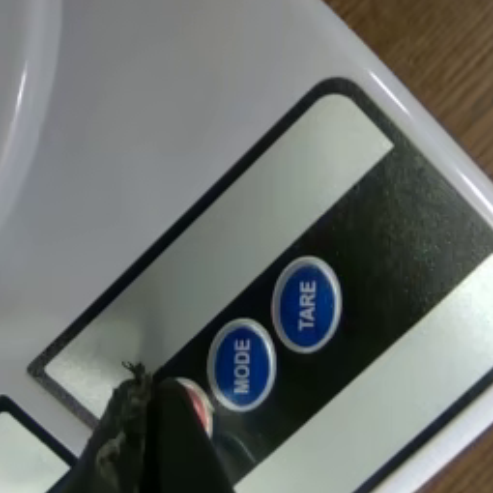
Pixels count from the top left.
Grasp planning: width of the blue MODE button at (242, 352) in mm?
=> 11
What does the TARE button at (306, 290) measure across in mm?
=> 11
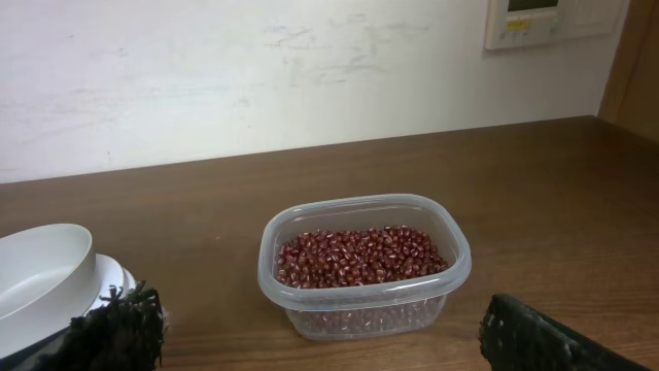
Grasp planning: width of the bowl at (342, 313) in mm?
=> 154
